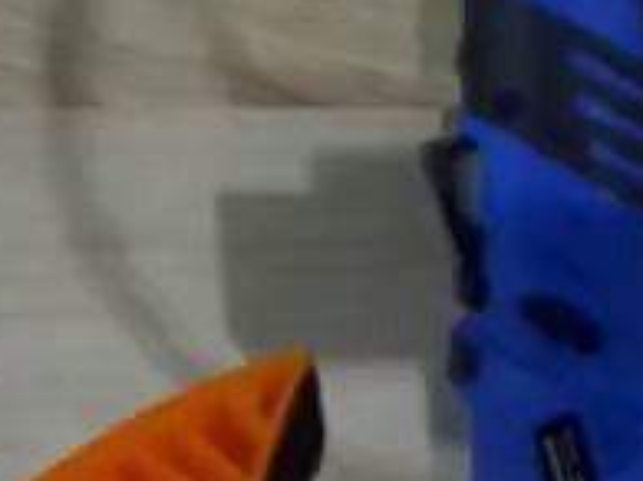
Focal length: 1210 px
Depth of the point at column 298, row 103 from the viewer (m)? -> 0.261 m.
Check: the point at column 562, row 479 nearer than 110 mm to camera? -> No.
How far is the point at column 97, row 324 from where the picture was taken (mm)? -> 278 mm.
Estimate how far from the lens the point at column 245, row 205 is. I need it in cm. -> 26.8 cm.
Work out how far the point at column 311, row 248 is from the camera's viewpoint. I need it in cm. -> 26.9 cm.
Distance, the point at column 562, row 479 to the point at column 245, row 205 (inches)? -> 3.5 in.
